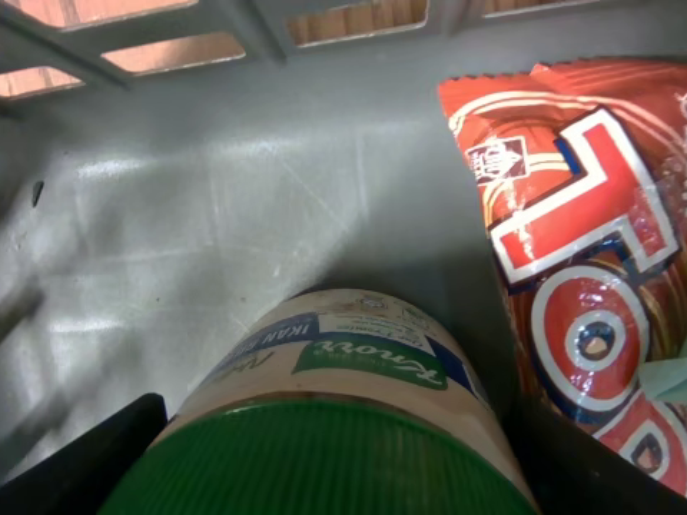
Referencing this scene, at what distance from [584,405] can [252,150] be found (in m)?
0.095

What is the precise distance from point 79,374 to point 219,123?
8.5 cm

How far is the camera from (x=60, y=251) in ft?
0.417

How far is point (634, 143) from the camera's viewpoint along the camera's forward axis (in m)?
0.091

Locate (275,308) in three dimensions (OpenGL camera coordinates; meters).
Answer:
(-0.017, -0.013, -0.116)

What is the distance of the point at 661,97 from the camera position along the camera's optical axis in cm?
9.1

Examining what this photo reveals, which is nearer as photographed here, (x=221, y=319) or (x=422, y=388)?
(x=422, y=388)

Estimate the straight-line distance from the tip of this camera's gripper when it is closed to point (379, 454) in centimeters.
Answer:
3.8

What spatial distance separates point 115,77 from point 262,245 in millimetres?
51

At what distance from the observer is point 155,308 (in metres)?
0.128

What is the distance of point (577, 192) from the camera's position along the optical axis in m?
0.093

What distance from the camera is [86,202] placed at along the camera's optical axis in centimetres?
12.4

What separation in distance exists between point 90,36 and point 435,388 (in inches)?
3.29

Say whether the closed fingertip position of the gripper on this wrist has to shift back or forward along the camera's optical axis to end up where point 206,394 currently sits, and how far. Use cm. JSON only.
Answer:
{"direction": "back", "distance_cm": 2.0}

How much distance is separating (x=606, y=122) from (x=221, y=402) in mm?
88

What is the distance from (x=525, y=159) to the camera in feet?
0.309

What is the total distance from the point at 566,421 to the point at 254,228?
0.269 feet

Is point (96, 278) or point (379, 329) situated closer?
point (379, 329)

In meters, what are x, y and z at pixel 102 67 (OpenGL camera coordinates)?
(-0.049, 0.039, -0.092)

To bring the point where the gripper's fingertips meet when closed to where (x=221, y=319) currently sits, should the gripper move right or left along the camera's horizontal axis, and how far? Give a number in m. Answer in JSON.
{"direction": "left", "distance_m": 0.030}

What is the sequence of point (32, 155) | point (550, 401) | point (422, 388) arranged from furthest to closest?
point (32, 155), point (550, 401), point (422, 388)

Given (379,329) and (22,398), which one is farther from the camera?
(22,398)

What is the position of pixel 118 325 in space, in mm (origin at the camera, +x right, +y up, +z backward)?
(-65, -19, -130)

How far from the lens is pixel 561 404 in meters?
0.098

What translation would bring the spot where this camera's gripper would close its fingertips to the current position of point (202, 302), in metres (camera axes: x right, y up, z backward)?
(-0.035, 0.021, -0.031)

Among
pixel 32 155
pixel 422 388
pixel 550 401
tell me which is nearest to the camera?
pixel 422 388

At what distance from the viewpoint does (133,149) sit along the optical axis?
119 mm
